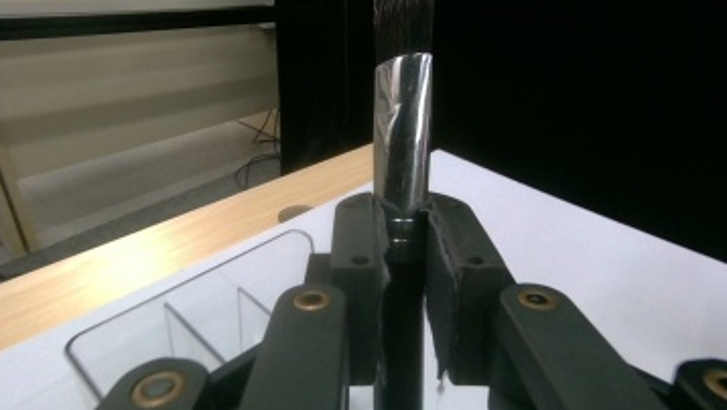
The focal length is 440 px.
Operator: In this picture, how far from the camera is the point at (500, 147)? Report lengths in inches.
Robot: I'd say 41.0 inches.
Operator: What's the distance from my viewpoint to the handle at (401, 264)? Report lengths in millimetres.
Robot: Somewhere near 88 millimetres.
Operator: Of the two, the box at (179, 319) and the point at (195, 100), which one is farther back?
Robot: The point at (195, 100) sits farther back.
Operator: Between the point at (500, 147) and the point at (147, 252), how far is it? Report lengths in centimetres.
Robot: Somewhere around 84.1 centimetres.
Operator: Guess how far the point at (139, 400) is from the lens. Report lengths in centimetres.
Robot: 5.3 centimetres from the camera.
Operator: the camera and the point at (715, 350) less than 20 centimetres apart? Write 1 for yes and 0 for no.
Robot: 0
